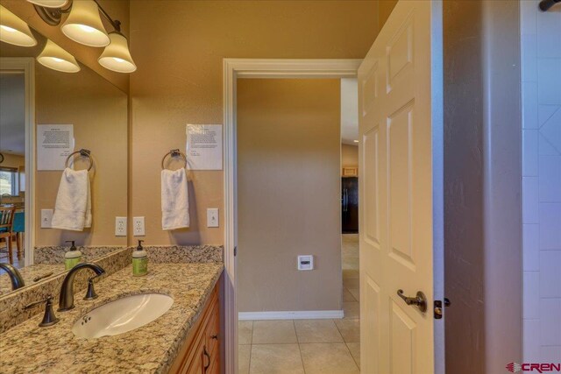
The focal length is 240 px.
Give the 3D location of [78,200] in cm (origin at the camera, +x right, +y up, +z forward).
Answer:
(-98, -6, 116)

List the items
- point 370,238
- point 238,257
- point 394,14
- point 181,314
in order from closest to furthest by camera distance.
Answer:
point 181,314 < point 394,14 < point 370,238 < point 238,257

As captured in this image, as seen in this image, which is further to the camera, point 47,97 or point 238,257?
point 238,257

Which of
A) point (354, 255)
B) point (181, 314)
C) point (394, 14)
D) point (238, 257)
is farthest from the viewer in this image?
point (354, 255)

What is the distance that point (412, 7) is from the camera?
2.91ft

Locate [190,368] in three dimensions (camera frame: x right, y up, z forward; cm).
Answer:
(-33, -67, 88)

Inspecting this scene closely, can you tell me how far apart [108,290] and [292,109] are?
204 cm

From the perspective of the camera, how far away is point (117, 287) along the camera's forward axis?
110cm

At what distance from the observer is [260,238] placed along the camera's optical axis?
2430 mm

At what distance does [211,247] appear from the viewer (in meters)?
1.46

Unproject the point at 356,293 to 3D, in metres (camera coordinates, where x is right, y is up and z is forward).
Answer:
(0.93, -1.32, 2.96)

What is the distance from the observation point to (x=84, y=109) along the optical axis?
46.8 inches

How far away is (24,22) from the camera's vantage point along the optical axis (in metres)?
0.86

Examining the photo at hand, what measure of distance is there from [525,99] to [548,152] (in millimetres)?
183

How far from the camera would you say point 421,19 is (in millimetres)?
826

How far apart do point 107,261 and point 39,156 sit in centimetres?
60

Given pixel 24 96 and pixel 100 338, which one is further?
pixel 24 96

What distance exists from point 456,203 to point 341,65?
1.06 meters

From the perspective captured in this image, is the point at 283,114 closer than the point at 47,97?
No

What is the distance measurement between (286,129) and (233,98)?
0.99 m

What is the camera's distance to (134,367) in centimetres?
59

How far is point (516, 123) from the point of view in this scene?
0.76 metres

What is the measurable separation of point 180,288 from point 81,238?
59 centimetres
